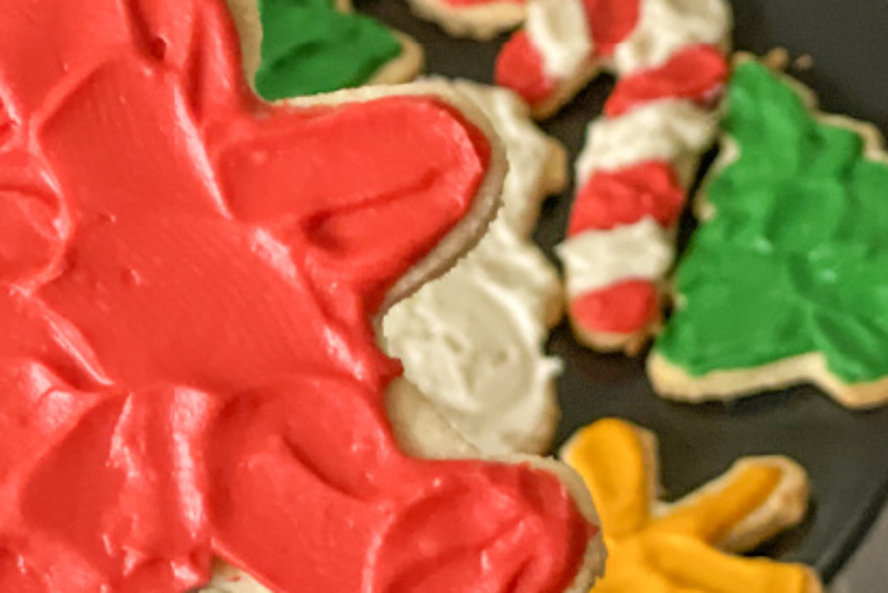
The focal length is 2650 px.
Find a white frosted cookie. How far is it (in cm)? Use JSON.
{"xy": [492, 300], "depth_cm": 40.1}
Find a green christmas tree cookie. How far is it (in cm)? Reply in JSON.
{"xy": [824, 257], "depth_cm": 39.5}
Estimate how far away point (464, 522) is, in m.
0.285
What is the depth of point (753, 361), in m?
0.393
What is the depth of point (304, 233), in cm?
28.8
